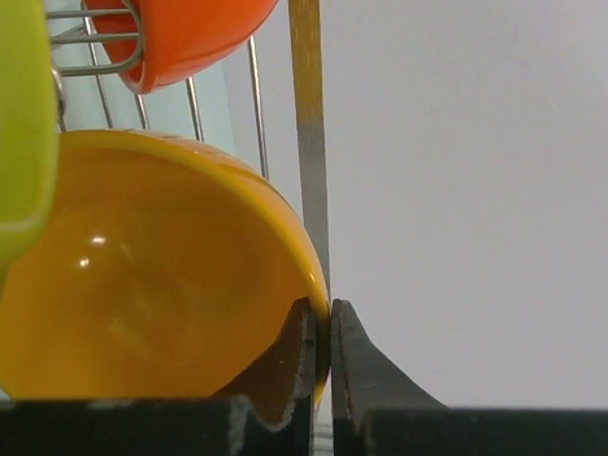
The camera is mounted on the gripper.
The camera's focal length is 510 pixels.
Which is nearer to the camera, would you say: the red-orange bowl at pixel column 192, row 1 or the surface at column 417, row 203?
the red-orange bowl at pixel column 192, row 1
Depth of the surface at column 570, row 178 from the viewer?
392 mm
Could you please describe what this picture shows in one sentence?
A close-up view shows colourful, glossy bowl-like dishes in yellow-green, amber-yellow and red-orange on a metal wire rack, with dark gripper fingers at the bottom and a plain pale surface to the right.
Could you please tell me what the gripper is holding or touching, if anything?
The gripper's fingers appear to be closed around the rim of the amber-yellow bowl.
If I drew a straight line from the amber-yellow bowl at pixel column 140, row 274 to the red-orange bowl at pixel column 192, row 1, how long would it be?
98 mm
